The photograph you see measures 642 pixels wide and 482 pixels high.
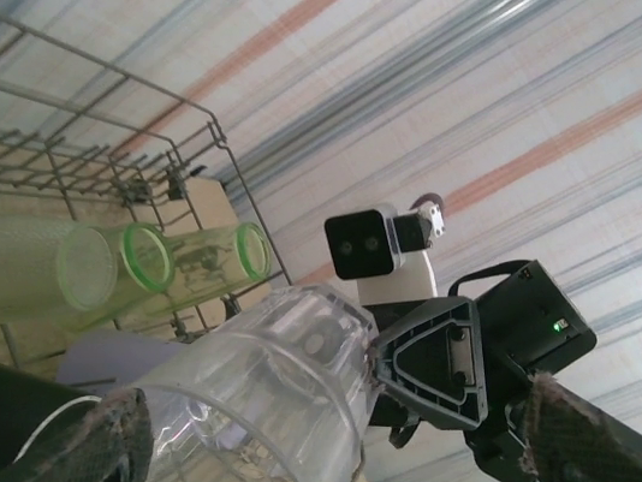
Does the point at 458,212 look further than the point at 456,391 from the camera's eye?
Yes

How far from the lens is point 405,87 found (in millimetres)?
859

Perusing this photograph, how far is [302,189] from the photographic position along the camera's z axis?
93.2 centimetres

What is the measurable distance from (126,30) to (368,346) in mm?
454

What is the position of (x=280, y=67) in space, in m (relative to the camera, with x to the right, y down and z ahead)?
(-0.059, -0.254, 0.690)

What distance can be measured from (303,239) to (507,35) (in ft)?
1.71

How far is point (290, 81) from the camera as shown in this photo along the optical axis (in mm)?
740

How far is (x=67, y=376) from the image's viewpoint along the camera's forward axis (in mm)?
370

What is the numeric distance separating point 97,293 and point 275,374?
8.19 inches

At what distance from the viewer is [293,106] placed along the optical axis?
82.3 cm

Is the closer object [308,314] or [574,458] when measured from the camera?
[574,458]

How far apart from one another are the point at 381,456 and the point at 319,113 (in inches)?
26.07

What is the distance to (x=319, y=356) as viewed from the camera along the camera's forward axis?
16.9 cm

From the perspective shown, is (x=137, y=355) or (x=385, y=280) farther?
(x=137, y=355)

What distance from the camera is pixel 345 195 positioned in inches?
35.63

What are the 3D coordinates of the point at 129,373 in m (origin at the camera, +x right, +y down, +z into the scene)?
(-0.146, 0.101, 0.358)

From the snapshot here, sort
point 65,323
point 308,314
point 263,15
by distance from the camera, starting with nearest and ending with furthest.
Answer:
point 308,314 → point 65,323 → point 263,15

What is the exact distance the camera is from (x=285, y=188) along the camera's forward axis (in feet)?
3.09

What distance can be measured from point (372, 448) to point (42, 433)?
2.486 feet

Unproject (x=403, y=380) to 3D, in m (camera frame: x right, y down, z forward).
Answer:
(0.036, 0.060, 0.201)

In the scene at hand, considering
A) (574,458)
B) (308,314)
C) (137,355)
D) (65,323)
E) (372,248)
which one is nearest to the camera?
(574,458)

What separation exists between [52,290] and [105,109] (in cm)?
37.4

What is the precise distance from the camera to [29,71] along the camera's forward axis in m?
0.47
